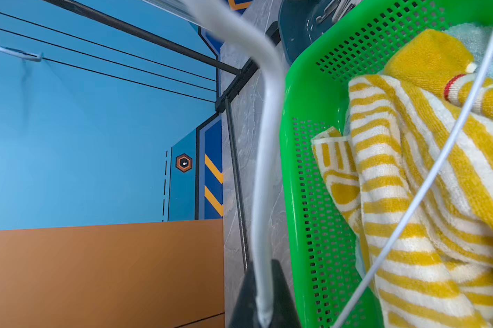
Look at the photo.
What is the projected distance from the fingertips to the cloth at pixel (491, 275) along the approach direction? 30 mm
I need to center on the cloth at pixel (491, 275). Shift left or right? right
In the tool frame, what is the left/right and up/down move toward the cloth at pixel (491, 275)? right 138 mm, down 45 mm
